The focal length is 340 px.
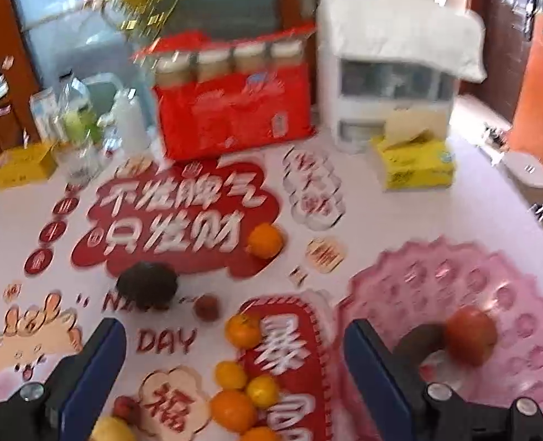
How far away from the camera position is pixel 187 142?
0.582m

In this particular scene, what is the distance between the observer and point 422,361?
31.0 cm

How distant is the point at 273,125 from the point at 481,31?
17.50 inches

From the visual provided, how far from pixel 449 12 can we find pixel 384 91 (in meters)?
0.202

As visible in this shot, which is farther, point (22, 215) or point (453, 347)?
point (22, 215)

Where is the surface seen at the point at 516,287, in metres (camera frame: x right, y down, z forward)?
(0.293, 0.075, 0.318)

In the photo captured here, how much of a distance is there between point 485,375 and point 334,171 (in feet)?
1.321

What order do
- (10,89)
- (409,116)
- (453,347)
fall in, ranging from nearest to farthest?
(453,347) → (409,116) → (10,89)

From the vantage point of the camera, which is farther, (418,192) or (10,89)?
(10,89)

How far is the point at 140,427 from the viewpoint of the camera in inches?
10.87

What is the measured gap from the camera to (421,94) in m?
0.547

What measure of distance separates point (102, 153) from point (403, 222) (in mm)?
614

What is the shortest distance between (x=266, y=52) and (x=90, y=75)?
42.8cm

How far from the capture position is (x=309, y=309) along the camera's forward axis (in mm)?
383

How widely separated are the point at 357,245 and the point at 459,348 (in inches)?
8.04

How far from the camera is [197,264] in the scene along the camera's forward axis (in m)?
0.435

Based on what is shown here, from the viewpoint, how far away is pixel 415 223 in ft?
1.576

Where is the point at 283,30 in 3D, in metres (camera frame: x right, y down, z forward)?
(0.035, -0.400, 0.634)

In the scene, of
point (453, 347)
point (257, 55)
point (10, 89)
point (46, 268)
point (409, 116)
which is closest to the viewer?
point (453, 347)

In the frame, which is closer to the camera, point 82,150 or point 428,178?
point 428,178

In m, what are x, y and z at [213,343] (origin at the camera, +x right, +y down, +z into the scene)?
(-0.063, 0.136, 0.352)

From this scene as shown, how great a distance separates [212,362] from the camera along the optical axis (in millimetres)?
334

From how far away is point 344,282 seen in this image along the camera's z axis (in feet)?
1.339
